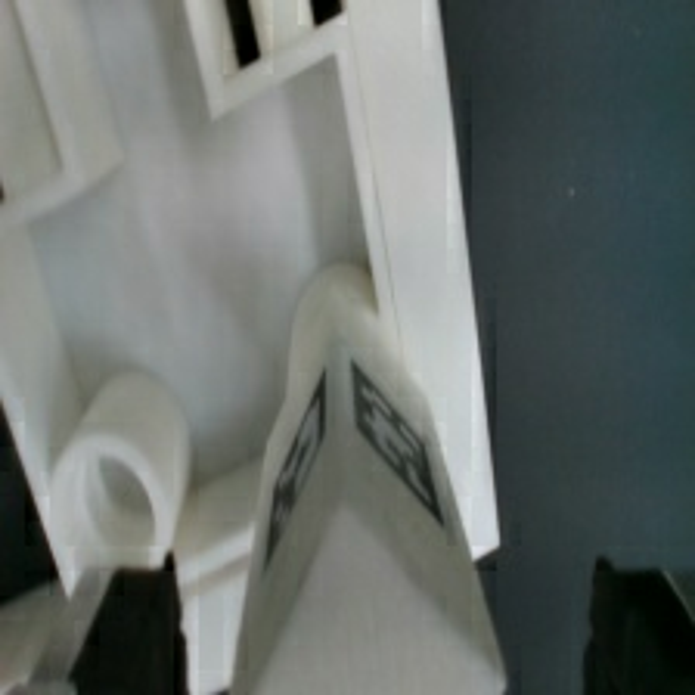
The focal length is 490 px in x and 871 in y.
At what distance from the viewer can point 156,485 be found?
0.444 ft

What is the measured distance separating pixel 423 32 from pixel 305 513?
72 mm

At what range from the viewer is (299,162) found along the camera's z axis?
0.483 ft

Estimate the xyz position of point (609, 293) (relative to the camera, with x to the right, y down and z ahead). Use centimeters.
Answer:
(8.7, -0.9, 16.6)

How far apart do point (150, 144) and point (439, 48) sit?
8.4cm

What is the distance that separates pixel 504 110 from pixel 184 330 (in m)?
0.11

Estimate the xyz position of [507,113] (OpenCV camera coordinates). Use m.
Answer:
(0.048, -0.040, 0.151)

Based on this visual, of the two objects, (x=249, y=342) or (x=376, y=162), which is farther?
(x=249, y=342)

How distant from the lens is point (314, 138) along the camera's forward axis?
5.75 inches

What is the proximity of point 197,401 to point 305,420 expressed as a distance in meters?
0.07

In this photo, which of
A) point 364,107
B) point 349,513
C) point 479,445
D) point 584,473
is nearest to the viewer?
point 349,513

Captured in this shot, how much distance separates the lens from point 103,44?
0.450 ft

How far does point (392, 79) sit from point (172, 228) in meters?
0.07

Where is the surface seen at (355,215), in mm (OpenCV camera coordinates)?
(1, -22, 151)

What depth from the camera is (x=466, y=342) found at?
133mm

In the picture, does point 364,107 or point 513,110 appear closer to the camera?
point 364,107

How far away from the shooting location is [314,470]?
8.3cm

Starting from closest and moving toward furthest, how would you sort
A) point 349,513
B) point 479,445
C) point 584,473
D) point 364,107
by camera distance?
point 349,513, point 364,107, point 479,445, point 584,473

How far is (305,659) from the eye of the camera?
72mm

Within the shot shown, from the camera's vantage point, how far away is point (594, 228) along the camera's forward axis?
16.1cm

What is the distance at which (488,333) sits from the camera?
16.5cm

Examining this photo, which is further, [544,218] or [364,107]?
[544,218]

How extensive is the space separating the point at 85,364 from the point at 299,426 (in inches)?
3.57
